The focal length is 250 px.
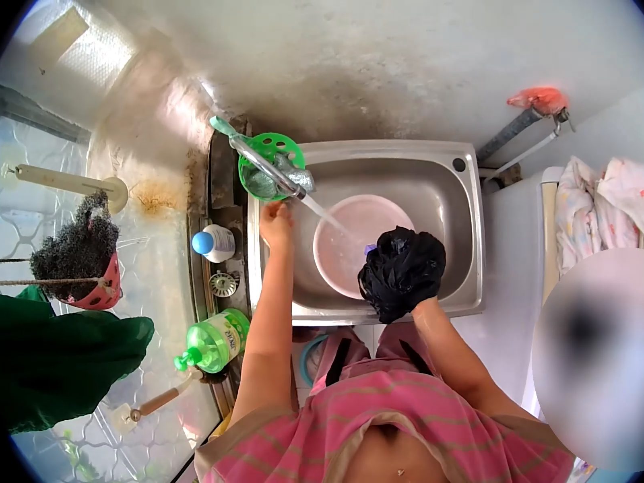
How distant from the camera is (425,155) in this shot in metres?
0.58

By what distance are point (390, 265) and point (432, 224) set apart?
15.03 inches

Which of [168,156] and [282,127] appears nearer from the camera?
[168,156]

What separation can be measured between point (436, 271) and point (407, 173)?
1.393 feet

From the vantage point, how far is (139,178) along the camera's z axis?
1.265ft

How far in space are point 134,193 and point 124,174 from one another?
46 mm

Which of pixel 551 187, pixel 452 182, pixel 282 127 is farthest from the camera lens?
pixel 282 127

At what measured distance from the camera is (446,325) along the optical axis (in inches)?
16.32

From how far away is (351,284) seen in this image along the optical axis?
2.111ft

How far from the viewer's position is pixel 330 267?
0.66 meters

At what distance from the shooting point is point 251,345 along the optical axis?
1.225 feet

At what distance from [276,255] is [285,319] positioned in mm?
120

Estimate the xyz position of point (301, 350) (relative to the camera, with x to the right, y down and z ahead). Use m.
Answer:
(-0.106, 0.550, 1.165)

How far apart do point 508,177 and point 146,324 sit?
1518mm

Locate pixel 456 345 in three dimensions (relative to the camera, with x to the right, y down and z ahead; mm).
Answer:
(250, 196, 385)

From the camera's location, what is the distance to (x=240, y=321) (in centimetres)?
59.2

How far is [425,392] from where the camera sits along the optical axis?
0.879 feet

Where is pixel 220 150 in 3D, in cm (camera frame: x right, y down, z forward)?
(-28.1, -24.9, 61.0)

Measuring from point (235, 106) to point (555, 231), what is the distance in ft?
2.96

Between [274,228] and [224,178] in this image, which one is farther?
[224,178]

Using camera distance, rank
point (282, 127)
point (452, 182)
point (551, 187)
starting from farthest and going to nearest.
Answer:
point (282, 127) → point (452, 182) → point (551, 187)

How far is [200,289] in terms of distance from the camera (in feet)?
1.95
